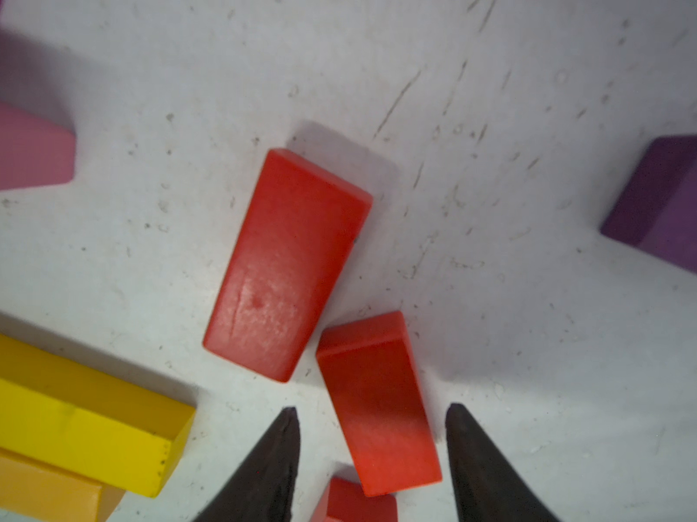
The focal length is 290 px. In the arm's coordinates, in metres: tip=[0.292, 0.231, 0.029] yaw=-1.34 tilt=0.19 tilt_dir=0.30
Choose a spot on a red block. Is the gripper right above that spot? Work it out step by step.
Red block: at (371, 370)
Where the gripper would land: (372, 419)
Gap right in the picture ≈ 0.000 m
Gap up in the picture ≈ 0.017 m
Picture right, in the arm's axes = (cos(yaw), sin(yaw)) = (cos(-1.34), sin(-1.34)) = (0.229, -0.973)
Picture up, in the arm's axes = (-sin(yaw), cos(yaw)) = (0.973, 0.229)
Move = gap right × picture right + gap up × picture up = 0.000 × (0.229, -0.973) + 0.017 × (0.973, 0.229) = (0.017, 0.004) m
New position = tip + move = (0.292, 0.231) + (0.017, 0.004) = (0.309, 0.235) m
Length of the move = √(0.017² + 0.004²) = 0.017 m
Lined up (within 0.02 m)? 0.017 < 0.02, so yes
